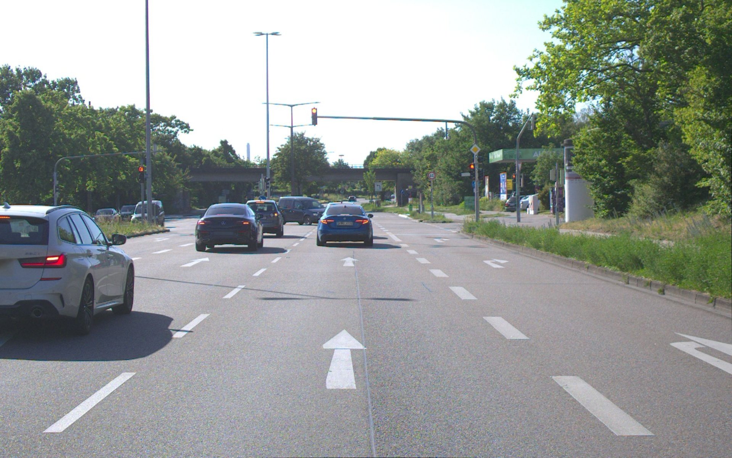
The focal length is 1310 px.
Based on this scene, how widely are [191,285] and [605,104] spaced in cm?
3366

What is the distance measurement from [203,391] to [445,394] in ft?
6.29

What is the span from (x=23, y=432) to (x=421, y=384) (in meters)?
3.69

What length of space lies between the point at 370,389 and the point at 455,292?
37.9ft

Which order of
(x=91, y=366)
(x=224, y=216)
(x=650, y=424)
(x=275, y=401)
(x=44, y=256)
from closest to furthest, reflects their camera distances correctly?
(x=650, y=424) → (x=275, y=401) → (x=91, y=366) → (x=44, y=256) → (x=224, y=216)

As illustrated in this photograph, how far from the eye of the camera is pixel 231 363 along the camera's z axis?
1211 centimetres

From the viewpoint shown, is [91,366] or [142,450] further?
[91,366]

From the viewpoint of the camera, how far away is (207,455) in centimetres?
784

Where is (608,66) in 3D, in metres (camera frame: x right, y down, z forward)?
(9.64, -6.18, 51.44)

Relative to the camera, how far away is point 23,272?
1336cm

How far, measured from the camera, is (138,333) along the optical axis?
584 inches

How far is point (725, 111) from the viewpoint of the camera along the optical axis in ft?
108

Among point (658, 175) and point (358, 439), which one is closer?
point (358, 439)

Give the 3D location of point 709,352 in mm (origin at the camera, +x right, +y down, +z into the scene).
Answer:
(3563, 1311, 13442)

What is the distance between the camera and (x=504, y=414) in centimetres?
943

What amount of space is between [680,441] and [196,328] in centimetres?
813

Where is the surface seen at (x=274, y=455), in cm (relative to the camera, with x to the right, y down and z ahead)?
(-53, 137, 782)

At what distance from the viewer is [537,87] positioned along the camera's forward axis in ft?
165

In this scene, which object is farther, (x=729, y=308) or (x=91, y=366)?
(x=729, y=308)

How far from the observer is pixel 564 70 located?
165ft

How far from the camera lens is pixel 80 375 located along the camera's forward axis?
441 inches

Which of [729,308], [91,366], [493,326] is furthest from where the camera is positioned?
[729,308]

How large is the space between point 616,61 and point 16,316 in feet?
135
